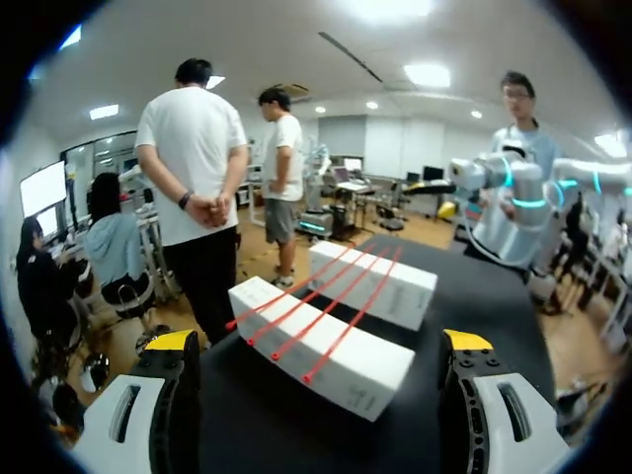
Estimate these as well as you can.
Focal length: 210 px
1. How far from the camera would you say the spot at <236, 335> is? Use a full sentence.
The camera sees the spot at <236, 335> at a depth of 0.35 m.
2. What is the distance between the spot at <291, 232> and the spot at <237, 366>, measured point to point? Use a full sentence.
The actual distance between the spot at <291, 232> and the spot at <237, 366> is close to 1.36 m.
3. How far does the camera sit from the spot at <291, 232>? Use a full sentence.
From where the picture was taken, the spot at <291, 232> is about 1.61 m away.
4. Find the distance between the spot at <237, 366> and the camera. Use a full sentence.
The spot at <237, 366> appears at a camera distance of 0.28 m.
